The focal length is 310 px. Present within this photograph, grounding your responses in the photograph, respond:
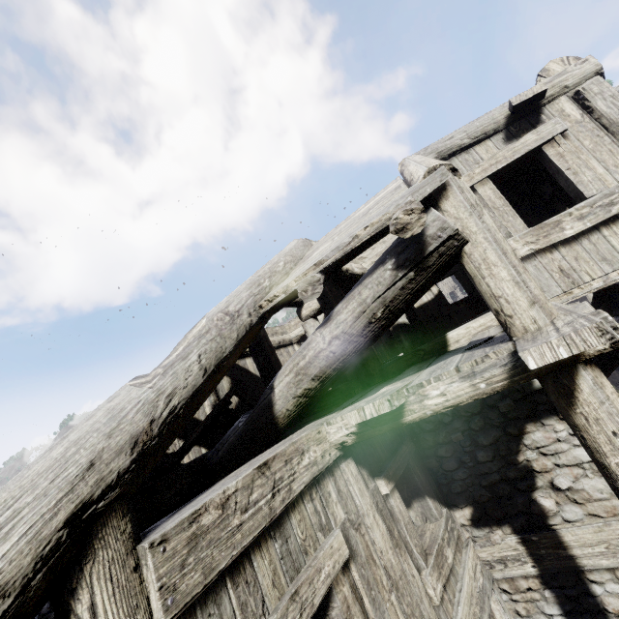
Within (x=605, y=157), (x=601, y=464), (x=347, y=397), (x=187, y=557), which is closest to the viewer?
(x=187, y=557)

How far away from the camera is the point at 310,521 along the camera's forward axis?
111 inches

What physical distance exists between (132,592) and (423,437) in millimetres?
4536

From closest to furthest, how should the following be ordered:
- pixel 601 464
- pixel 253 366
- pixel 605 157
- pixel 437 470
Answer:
pixel 601 464 → pixel 605 157 → pixel 437 470 → pixel 253 366

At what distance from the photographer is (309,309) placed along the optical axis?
8.98 metres

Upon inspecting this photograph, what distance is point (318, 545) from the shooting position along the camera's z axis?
2.75 meters

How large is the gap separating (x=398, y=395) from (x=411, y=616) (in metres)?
2.31

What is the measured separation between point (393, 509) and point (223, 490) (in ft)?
8.39

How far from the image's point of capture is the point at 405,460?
4.42 m

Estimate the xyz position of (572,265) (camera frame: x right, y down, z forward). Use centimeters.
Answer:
(358, -60, 421)

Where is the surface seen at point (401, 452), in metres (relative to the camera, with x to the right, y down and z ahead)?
(1.33, 2.05, 4.45)

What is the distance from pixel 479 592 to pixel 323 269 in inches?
188

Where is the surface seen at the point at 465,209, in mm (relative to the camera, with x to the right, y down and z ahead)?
(1407, -901, 2787)

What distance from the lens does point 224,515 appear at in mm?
2160

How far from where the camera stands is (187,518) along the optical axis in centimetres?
196

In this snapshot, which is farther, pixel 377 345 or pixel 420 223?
pixel 377 345

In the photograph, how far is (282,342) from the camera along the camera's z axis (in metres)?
11.5

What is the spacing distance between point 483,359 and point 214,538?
8.10 ft

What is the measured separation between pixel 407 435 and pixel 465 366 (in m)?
2.65

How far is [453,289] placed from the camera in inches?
2795

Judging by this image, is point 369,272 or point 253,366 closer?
point 369,272

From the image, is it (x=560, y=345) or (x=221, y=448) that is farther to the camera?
(x=221, y=448)

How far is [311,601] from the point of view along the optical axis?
235 cm
